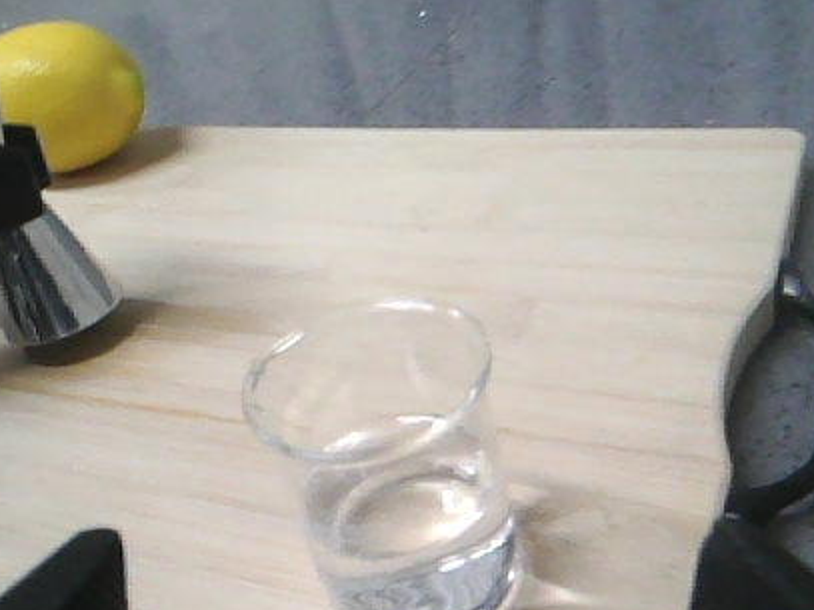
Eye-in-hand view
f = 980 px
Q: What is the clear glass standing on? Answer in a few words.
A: A light wooden board
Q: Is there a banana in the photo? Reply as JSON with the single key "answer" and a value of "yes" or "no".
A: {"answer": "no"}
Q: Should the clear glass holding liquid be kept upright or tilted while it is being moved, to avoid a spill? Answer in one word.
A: Upright
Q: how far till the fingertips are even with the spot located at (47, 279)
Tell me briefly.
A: Around 20.2 cm to go.
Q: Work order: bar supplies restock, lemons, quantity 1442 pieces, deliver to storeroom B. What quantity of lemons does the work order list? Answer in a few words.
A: 1442 pieces
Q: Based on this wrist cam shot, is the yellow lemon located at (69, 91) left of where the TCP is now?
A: Yes.
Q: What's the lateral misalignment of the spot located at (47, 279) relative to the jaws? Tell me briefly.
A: Around 11.8 cm left.
